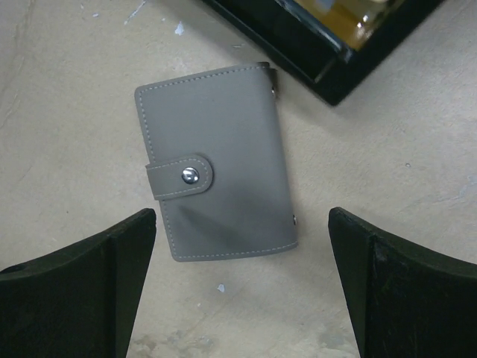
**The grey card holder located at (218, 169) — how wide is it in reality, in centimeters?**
7.7 centimeters

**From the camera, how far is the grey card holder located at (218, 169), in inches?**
6.4 inches

